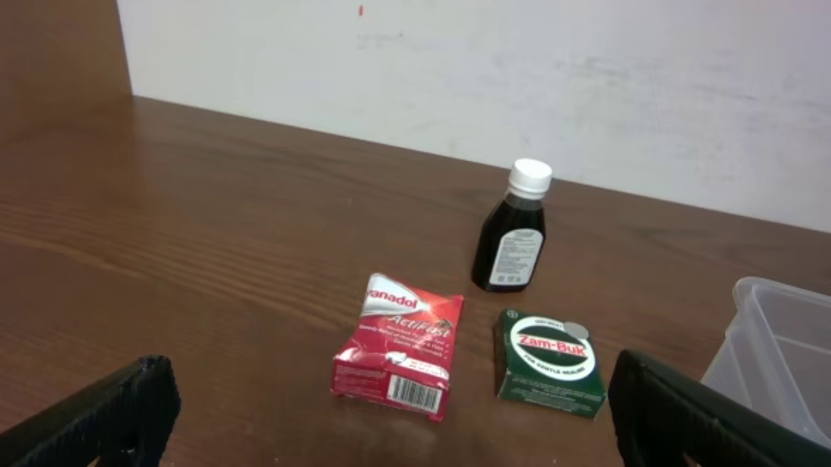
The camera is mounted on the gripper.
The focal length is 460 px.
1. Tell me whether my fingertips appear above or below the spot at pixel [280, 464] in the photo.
above
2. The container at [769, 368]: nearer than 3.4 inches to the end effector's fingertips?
no
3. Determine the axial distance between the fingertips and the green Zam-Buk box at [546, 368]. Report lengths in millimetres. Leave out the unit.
144
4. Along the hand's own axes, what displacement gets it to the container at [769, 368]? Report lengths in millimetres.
right 177, down 82, forward 84
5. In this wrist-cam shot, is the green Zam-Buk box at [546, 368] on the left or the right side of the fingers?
right
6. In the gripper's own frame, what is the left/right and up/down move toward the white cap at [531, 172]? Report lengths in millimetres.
right 108, down 49
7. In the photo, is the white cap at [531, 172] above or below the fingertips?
above
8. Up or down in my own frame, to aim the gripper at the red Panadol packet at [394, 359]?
down
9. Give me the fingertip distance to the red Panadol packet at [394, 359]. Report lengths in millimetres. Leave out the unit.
180
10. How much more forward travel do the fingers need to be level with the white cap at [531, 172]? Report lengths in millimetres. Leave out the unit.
244
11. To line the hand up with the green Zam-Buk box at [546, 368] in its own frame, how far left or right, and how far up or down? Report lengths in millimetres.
right 103, down 141
